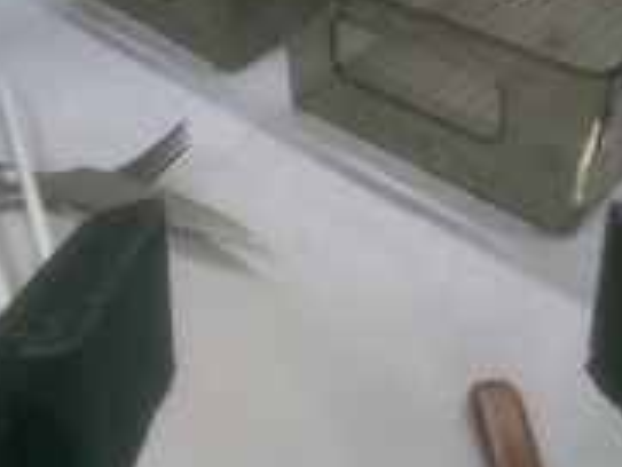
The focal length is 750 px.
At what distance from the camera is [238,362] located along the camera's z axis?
261mm

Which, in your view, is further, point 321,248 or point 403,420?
point 321,248

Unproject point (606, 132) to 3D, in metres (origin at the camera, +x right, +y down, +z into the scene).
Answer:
(0.104, -0.036, 0.261)

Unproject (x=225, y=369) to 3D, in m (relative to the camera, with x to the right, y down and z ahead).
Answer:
(-0.029, 0.046, 0.259)

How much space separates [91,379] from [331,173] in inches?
10.35

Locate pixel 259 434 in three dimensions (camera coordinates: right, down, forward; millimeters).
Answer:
(-16, 64, 241)

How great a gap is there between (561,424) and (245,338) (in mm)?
109

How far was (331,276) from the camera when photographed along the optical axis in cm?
28.6

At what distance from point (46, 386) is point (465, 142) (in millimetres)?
247

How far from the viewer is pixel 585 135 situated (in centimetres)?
25.6

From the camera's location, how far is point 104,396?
74mm

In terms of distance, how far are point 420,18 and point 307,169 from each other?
8.8cm

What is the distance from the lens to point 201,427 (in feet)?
0.800

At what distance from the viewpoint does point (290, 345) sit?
0.264 meters

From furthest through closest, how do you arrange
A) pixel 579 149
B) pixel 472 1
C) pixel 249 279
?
pixel 472 1
pixel 249 279
pixel 579 149

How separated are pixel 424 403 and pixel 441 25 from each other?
133mm

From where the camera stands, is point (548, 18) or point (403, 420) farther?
point (548, 18)

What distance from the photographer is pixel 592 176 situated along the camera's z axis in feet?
0.906

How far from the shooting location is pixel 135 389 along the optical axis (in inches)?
3.31

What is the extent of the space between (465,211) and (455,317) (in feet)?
0.181

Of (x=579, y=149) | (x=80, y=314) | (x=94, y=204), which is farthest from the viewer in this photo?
(x=94, y=204)

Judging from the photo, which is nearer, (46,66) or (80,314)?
(80,314)

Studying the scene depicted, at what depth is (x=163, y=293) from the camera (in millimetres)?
95
